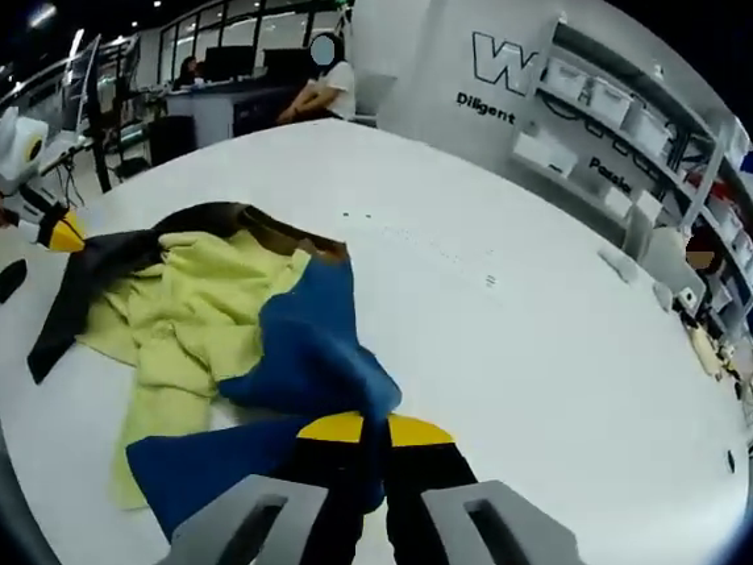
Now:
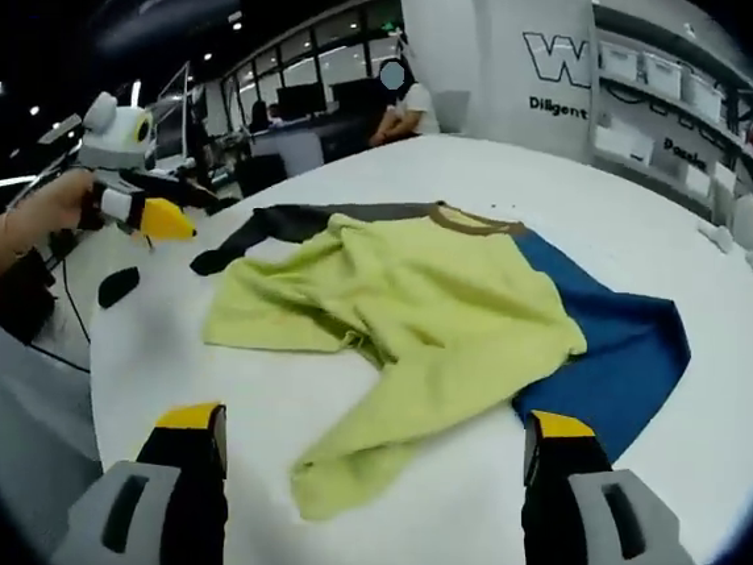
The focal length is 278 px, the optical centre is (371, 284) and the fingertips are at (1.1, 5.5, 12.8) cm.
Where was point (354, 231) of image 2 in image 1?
[185, 246]
